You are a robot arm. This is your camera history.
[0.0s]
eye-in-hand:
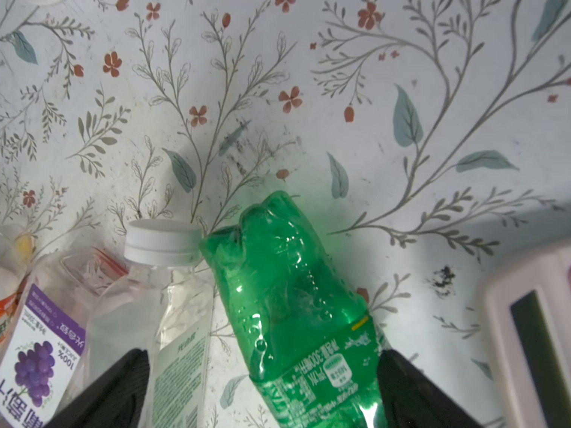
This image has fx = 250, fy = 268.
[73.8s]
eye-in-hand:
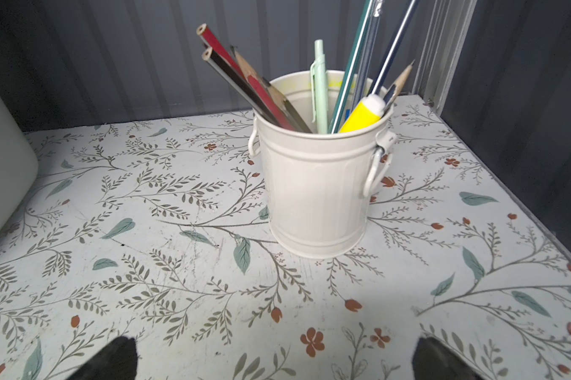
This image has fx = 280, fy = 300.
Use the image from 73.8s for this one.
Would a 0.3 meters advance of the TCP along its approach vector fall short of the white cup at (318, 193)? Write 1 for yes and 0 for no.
0
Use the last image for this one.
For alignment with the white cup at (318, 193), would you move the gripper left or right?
Right.
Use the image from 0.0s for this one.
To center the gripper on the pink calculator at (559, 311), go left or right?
Right.
